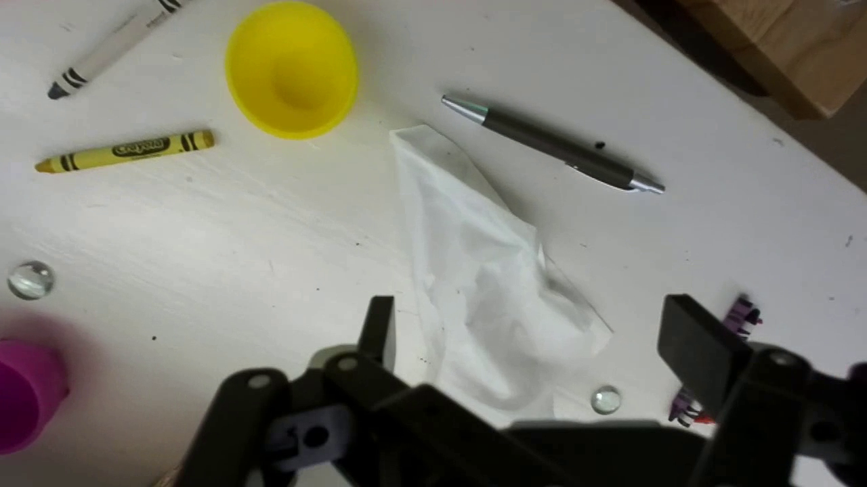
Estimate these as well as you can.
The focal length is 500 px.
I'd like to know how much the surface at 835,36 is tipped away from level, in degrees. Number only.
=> 1
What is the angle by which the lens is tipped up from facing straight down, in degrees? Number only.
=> 15
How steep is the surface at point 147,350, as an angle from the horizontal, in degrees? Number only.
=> 0
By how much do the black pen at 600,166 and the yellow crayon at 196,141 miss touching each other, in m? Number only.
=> 0.12
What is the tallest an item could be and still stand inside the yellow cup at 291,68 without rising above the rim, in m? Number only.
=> 0.03
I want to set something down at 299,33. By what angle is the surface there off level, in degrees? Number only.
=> 55
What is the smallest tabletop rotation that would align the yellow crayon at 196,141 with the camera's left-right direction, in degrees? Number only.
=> 10
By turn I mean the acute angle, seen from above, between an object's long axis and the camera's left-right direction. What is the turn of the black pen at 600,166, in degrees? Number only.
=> 24
